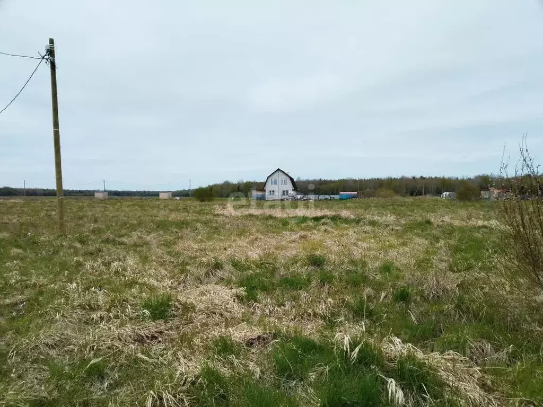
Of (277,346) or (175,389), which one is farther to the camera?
(277,346)

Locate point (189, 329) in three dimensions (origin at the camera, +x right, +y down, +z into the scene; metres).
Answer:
(-1.03, 1.58, 3.98)

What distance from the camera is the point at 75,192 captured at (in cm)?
5812

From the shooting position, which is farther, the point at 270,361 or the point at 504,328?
the point at 504,328

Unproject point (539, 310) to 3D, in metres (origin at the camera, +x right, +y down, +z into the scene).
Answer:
(3.17, 1.27, 3.74)

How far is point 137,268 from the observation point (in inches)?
273

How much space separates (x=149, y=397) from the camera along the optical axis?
2.56 m

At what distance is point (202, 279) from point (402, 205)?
2591 cm

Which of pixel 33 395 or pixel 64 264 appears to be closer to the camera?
pixel 33 395

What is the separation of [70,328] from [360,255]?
595 cm

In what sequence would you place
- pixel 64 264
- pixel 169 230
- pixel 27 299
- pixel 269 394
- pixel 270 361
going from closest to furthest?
1. pixel 269 394
2. pixel 270 361
3. pixel 27 299
4. pixel 64 264
5. pixel 169 230

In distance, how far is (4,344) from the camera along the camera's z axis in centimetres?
354

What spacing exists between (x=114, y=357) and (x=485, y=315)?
4.40m

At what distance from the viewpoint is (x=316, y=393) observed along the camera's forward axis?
98.9 inches

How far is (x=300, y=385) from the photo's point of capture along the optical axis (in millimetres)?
2715

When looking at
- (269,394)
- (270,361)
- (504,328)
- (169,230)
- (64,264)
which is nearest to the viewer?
(269,394)

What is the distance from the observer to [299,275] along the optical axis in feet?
20.5

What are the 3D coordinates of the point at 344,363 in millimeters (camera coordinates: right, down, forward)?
(674, 1468, 2902)

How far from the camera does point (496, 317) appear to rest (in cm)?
390

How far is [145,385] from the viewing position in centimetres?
278

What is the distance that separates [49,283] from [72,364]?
134 inches

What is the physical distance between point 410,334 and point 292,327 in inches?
54.2

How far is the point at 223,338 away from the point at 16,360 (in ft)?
6.91
